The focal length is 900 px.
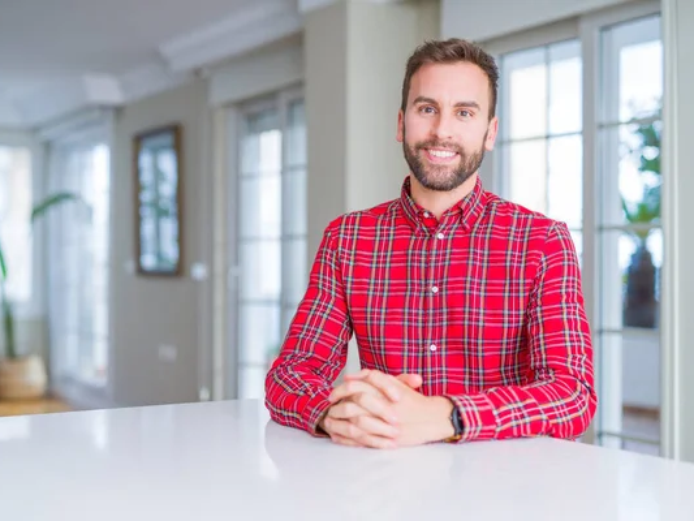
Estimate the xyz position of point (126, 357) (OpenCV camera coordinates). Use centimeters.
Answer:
(-178, 78, 728)

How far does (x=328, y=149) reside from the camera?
455 centimetres

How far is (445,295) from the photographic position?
183 centimetres

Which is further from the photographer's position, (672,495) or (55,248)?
(55,248)

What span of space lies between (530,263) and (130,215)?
5868mm

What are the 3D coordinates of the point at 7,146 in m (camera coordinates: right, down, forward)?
(-3.39, -1.14, 8.99)

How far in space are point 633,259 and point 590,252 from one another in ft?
16.3

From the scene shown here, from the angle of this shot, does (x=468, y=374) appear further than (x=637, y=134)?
No

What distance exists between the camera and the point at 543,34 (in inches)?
149

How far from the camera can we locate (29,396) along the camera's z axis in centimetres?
821

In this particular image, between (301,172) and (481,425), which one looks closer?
(481,425)

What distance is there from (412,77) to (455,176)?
0.23 metres

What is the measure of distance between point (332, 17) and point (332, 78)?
0.30 metres

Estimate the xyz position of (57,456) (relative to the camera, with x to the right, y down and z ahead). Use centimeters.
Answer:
(-42, 29, 132)

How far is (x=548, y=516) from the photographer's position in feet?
3.30

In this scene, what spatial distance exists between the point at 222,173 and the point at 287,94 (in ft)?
3.05

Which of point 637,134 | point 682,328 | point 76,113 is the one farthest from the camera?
point 76,113

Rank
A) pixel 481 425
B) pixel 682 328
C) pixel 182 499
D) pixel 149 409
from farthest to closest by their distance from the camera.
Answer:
1. pixel 682 328
2. pixel 149 409
3. pixel 481 425
4. pixel 182 499

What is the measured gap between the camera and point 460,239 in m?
1.85

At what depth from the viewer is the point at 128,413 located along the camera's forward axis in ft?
5.42

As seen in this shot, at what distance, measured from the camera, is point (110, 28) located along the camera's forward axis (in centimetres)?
573

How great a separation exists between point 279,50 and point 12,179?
4.77 m

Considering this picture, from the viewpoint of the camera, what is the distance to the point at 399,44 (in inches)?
178
